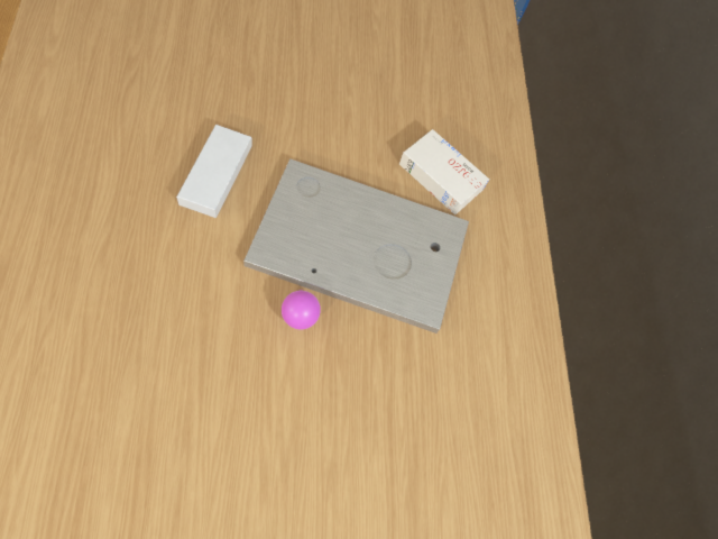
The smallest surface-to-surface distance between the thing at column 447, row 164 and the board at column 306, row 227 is 0.4 inches.
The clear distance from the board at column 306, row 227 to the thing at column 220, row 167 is 2.0 inches.
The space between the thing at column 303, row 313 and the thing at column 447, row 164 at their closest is 7.9 inches.
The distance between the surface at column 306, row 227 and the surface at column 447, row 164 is 7.3 inches.
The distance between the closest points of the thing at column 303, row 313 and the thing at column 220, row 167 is 5.0 inches.
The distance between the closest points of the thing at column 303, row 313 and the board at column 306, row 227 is 0.5 inches.
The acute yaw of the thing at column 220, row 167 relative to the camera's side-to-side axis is 72 deg.
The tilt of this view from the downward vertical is 25 deg.
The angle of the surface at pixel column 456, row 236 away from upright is 90 deg.
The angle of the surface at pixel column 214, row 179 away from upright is 90 deg.
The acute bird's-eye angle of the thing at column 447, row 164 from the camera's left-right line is 45 deg.
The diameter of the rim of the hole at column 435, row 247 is 0.5 inches.
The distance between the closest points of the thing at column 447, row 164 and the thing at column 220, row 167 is 7.0 inches.
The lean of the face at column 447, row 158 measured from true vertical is 90 deg.
